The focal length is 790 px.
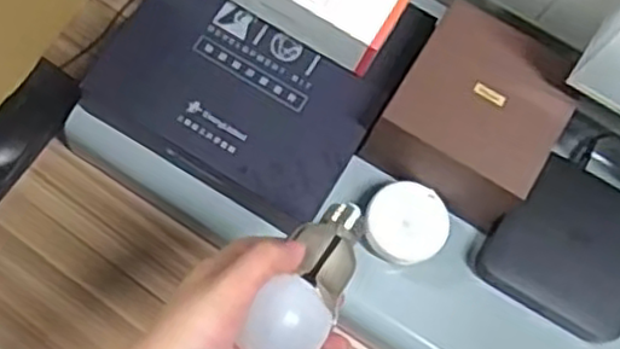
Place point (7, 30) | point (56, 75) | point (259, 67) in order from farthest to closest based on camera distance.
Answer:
point (56, 75) → point (259, 67) → point (7, 30)

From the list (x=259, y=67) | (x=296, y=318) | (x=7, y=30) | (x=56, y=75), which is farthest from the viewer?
(x=56, y=75)

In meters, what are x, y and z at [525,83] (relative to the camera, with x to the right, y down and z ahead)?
(0.151, -0.064, 0.588)

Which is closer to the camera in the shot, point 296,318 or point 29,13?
point 296,318

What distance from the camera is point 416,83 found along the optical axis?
58.3cm

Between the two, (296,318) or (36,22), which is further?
(36,22)

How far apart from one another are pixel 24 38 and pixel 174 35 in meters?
0.11

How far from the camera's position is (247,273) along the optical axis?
407 millimetres

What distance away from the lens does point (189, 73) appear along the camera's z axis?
59.7 cm

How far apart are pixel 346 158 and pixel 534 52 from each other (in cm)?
15.5

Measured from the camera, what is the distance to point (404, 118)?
22.65 inches

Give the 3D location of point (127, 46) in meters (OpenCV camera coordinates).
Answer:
(-0.142, -0.099, 0.603)

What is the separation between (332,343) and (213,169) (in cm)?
18.8

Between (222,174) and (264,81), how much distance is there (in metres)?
0.08

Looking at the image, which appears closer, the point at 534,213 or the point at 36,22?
the point at 36,22

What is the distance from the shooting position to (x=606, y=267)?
62.4 centimetres

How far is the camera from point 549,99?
23.07 inches

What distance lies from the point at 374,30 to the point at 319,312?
230mm

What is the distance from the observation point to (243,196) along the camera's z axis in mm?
582

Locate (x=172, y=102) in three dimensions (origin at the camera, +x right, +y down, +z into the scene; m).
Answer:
(-0.105, -0.055, 0.593)

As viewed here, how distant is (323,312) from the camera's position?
435 mm

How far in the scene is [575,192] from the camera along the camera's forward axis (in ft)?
2.12

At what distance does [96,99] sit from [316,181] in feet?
0.60
